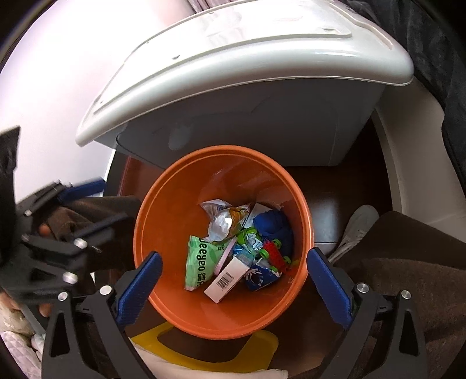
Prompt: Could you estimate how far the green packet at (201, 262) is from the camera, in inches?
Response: 10.9

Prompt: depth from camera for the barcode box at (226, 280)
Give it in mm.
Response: 272

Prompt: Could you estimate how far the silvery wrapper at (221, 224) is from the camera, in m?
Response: 0.292

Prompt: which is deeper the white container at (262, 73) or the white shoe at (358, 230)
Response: white shoe

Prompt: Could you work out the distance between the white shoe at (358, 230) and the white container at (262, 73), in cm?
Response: 34.3

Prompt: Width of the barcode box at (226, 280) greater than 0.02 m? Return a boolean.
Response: true

